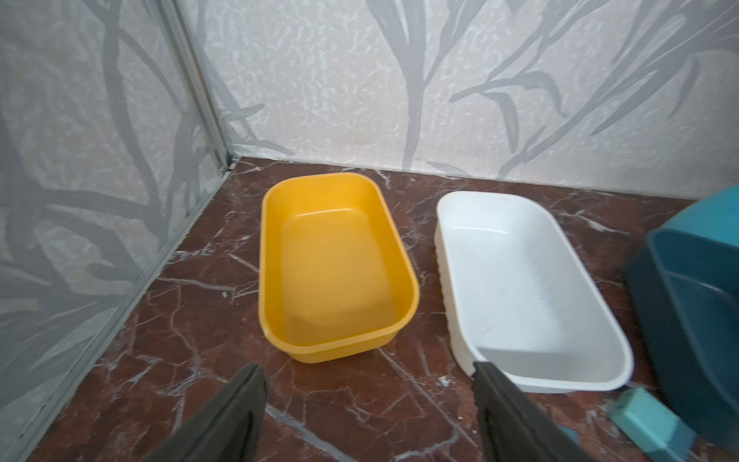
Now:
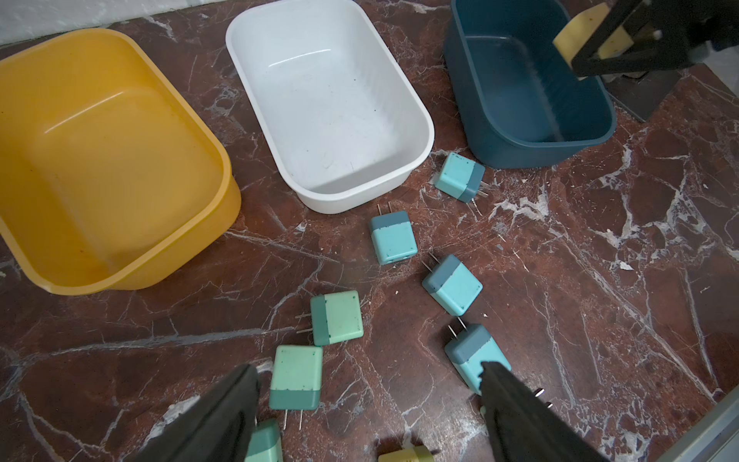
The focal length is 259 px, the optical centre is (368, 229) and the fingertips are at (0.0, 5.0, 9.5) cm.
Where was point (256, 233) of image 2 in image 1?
[401, 363]
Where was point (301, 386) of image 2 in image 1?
out of view
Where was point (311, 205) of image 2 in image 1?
[462, 363]
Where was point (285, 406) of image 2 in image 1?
out of view
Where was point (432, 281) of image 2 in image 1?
out of view
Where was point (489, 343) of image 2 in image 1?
out of view
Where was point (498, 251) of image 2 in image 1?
out of view
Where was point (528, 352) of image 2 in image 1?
out of view
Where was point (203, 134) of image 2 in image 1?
[401, 264]
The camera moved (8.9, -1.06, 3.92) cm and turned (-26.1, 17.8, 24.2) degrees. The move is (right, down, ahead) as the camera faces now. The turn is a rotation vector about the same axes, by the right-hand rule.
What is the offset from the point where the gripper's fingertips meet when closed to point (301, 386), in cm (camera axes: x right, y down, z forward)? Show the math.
Match in image 1: out of view, so can't triangulate
Estimated depth ≈ 21.7 cm
Right of the camera ≈ -5.6 cm
Down from the camera ≈ 12.3 cm
From the fingertips = (right, down, depth) - fingertips = (-5.6, 12.3, 21.7) - (0.0, 5.0, 9.5) = (-5.6, 7.3, 12.2) cm
Is that point where the fingertips would close? no
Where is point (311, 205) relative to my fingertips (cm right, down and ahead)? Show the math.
Match in image 1: (462, 363)
Lens distortion: small
Corrected for the turn = (462, 363) rotated by (26.1, -17.8, -24.2) degrees = (391, 207)
Disparity in x = 391 - 311 = 80 px
Pixels from centre = 391 - 368 = 23 px
Depth = (focal length × move right - pixels from centre × move ahead) / disparity = (259 × 8.9 - 23 × 3.92) / 80 = (2305.1 - 90.16) / 80 = 2214.94 / 80 = 27.7 cm
Right of the camera ≈ -6.1 cm
Down from the camera ≈ -2.4 cm
From the fingertips = (right, down, depth) - fingertips = (-6.1, -2.4, 27.7) - (0.0, 5.0, 9.5) = (-6.1, -7.4, 18.2) cm
Is that point where the fingertips would close? no
